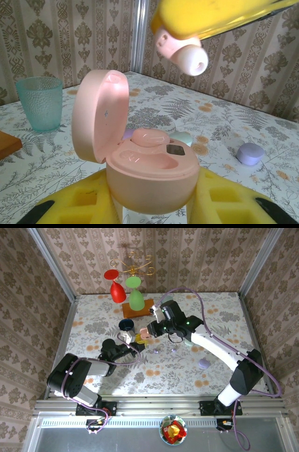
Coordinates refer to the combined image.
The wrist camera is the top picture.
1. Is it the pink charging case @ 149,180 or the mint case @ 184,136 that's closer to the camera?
The pink charging case.
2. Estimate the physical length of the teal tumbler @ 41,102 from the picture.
Approximately 114 millimeters.
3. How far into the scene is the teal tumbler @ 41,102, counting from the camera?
Approximately 328 millimeters.
